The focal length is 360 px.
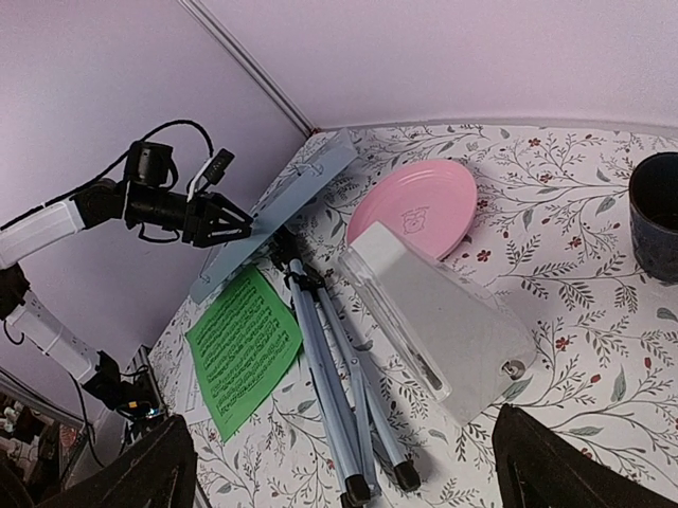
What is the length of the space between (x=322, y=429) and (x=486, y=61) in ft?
1.775

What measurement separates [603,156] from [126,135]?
35.31 inches

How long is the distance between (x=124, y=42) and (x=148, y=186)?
45.2 centimetres

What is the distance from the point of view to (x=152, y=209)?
0.498m

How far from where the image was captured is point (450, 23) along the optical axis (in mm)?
429

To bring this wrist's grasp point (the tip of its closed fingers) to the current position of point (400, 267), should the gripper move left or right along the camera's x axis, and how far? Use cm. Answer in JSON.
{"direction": "right", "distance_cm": 3.2}

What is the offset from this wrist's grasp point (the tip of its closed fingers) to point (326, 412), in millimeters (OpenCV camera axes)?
(-15, 106, 240)

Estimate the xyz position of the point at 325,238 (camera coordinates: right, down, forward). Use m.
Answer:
(-0.025, -0.022, 0.597)

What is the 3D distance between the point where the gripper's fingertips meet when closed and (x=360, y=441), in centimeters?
24.9

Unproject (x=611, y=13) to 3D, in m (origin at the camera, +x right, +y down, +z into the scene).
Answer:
(0.304, -0.268, 0.262)

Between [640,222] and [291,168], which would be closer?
[640,222]

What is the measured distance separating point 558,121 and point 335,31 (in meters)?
0.415

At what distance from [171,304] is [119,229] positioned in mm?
235

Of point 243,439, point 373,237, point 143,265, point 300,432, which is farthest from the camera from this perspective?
point 143,265

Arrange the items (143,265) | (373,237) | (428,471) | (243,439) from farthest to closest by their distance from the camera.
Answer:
(143,265) > (243,439) > (428,471) > (373,237)

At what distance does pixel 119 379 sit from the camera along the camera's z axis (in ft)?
1.899

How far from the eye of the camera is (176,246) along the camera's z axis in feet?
2.736

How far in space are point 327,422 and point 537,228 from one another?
0.309 meters

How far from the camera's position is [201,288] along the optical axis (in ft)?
2.141

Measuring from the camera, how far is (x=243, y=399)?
48.4cm

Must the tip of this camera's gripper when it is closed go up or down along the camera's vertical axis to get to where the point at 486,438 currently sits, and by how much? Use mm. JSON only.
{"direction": "down", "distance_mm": 113}

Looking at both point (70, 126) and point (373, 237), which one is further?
point (70, 126)

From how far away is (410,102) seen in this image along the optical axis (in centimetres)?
63.4

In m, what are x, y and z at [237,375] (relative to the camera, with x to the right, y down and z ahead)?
(-0.159, 0.191, 0.522)

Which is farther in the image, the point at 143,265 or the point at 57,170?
the point at 143,265

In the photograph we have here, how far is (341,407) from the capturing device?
0.343 meters

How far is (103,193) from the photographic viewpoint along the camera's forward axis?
1.492 feet
